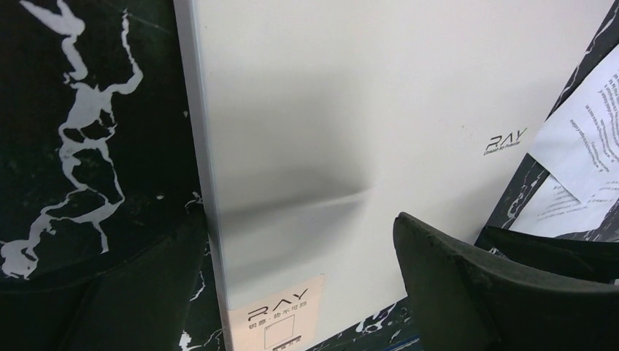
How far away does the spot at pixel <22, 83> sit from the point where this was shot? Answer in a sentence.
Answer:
In this image, the depth of the spot at pixel <22, 83> is roughly 9.2 cm.
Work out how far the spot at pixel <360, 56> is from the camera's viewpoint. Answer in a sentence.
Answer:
The spot at pixel <360, 56> has a depth from the camera of 12.1 cm.
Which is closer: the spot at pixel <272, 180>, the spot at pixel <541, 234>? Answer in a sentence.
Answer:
In the depth comparison of the spot at pixel <272, 180> and the spot at pixel <541, 234>, the closer one is the spot at pixel <272, 180>.
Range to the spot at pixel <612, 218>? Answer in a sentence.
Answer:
Along the camera's viewing axis, the spot at pixel <612, 218> is 46.4 cm out.
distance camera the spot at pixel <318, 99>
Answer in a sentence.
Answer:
The distance from the camera to the spot at pixel <318, 99> is 12.2 cm.
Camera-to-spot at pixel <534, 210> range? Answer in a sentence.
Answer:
The camera sees the spot at pixel <534, 210> at a depth of 31.5 cm.
